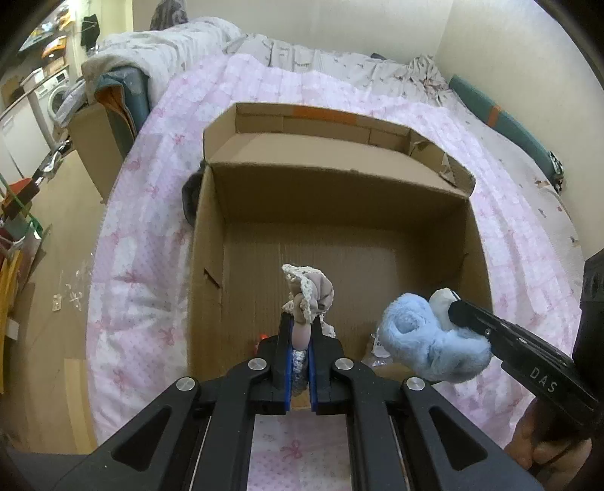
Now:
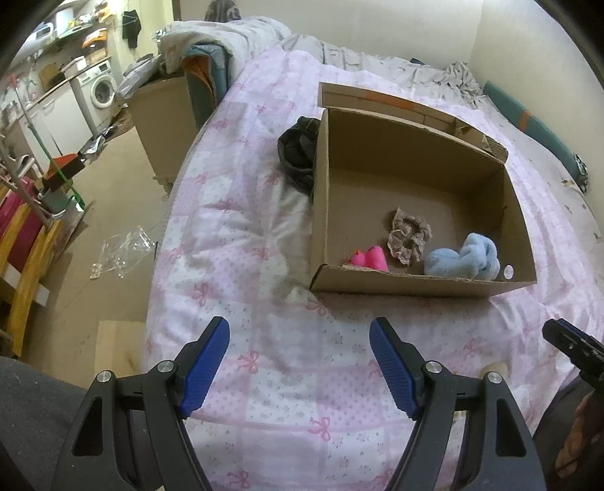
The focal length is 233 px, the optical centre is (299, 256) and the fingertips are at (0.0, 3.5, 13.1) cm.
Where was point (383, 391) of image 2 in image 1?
[302, 469]
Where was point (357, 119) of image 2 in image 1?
[254, 172]
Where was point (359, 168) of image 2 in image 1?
[273, 219]
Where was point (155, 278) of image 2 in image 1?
[87, 351]
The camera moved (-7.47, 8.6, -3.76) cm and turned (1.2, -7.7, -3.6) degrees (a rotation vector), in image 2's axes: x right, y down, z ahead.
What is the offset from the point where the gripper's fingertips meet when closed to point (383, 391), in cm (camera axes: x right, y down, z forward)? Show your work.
In image 1: (302, 469)
Lens distortion: too large to triangulate
Depth ≈ 19.2 cm
Right of the camera ≈ 8.3 cm
Down from the camera ≈ 13.3 cm
From the fingertips = (right, down, depth) − fingertips = (8.3, 13.3, 19.2) − (0.0, 3.5, 13.1) = (8.3, 9.8, 6.1) cm
Between the fingers? no
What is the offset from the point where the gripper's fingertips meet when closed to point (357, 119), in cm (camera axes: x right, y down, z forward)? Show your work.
In image 1: (254, 172)
Lens distortion: too large to triangulate
Depth ≈ 22.3 cm
Right of the camera ≈ 6.5 cm
Down from the camera ≈ -15.4 cm
From the fingertips = (right, down, depth) − fingertips = (6.5, -15.4, 22.3) − (0.0, 3.5, 13.1) = (6.5, -18.9, 9.2) cm
Between the fingers? no
